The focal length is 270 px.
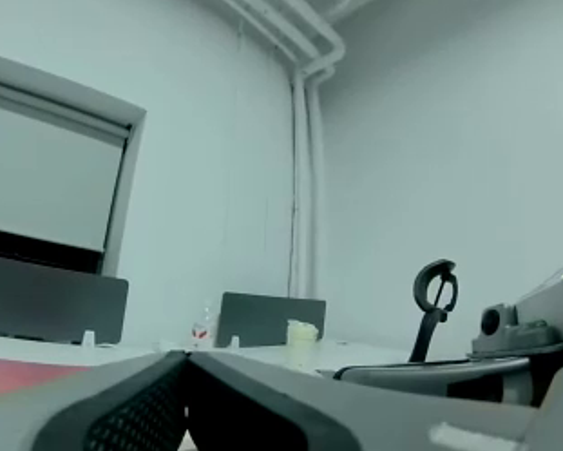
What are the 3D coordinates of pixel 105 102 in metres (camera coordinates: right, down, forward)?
(-0.728, -0.557, 0.953)

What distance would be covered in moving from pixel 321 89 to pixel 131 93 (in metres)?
1.647

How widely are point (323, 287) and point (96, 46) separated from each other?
1.828 metres

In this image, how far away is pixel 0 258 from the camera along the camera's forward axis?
1.681ft

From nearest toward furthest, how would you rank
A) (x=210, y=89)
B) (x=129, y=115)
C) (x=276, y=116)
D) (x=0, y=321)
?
(x=0, y=321) < (x=129, y=115) < (x=210, y=89) < (x=276, y=116)

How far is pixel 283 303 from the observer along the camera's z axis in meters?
1.418

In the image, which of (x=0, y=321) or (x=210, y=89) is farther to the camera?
(x=210, y=89)

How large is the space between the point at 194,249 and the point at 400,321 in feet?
3.923

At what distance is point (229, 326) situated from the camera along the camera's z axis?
45.29 inches

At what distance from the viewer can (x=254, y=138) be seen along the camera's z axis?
1.616m

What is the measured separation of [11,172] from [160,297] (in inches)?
32.31

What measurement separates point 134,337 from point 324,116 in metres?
2.007

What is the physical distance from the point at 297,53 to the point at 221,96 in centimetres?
95.9

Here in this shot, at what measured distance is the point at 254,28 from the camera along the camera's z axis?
5.989 ft

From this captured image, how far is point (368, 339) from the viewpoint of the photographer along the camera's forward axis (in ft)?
5.254

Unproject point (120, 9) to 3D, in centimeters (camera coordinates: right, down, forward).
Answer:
(-72.5, -113.3, 100.1)

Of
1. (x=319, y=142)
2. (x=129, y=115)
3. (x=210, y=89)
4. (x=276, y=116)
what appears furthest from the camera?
(x=319, y=142)

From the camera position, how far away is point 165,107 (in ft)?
3.747

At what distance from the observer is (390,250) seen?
1.673 metres

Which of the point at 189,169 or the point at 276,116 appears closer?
the point at 189,169

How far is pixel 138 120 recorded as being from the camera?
1.112 meters

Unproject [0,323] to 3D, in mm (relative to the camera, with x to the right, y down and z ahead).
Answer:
(-792, 312, 494)

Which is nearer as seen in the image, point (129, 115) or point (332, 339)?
point (129, 115)
